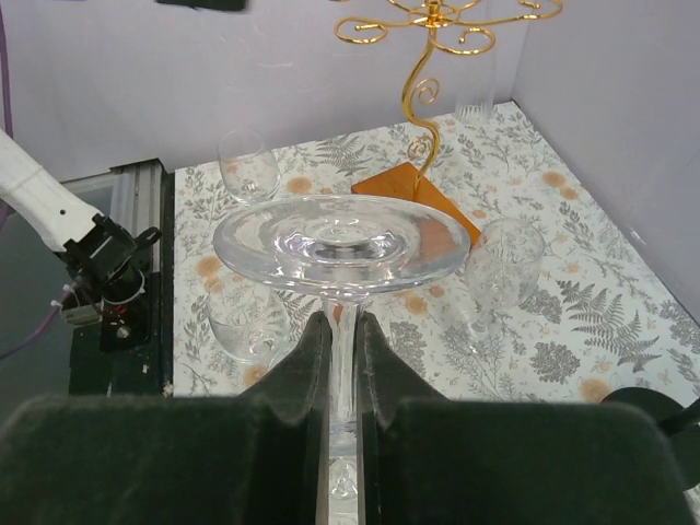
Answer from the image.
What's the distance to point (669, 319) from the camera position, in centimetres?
58.1
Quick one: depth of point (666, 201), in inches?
23.7
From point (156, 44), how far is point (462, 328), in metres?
0.646
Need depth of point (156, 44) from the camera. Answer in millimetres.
680
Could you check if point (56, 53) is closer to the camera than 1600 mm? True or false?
True
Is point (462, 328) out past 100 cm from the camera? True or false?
False
